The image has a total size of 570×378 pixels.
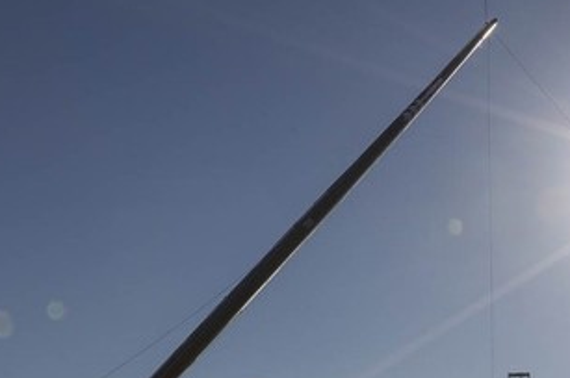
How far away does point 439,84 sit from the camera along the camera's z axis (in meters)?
32.1

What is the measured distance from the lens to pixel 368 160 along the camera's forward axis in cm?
2867

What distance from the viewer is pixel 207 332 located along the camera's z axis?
80.2 ft

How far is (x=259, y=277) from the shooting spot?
25927 mm
